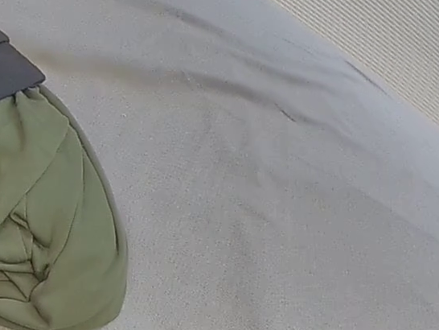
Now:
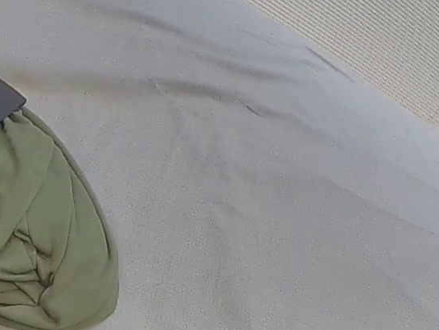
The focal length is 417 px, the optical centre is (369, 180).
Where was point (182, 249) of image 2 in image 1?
[202, 254]
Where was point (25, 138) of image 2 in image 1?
[37, 115]
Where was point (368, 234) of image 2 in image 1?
[403, 253]
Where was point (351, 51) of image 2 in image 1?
[389, 68]
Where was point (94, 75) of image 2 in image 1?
[123, 62]
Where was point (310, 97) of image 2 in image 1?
[347, 108]
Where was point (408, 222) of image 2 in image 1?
out of view
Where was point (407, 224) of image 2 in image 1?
out of view
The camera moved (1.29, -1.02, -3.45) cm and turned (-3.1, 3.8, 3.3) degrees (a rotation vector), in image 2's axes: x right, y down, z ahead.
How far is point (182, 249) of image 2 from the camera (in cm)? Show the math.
Same point in image 1: (202, 254)
Lens distortion: too large to triangulate
Depth ≈ 29.9 cm
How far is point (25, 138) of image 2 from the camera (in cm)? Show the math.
Same point in image 1: (37, 115)
Lens distortion: too large to triangulate
Depth ≈ 22.1 cm
